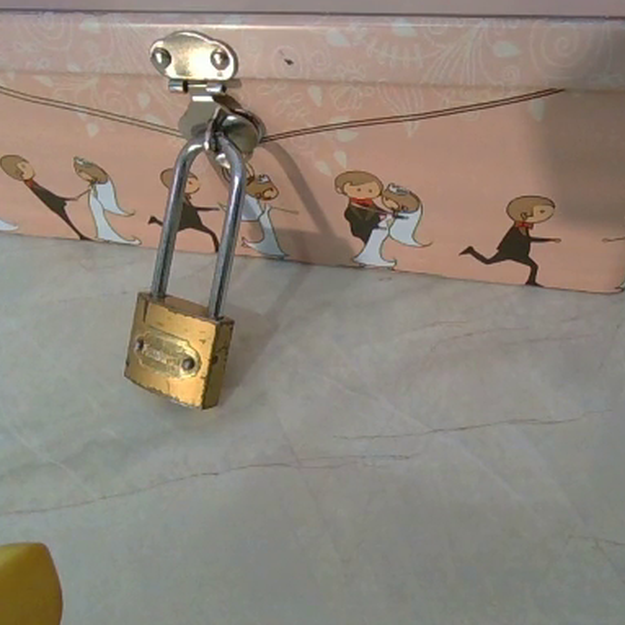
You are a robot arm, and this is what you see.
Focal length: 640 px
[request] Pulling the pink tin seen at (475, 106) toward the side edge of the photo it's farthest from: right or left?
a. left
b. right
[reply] a
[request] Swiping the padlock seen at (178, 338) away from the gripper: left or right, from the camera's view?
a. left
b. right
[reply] a
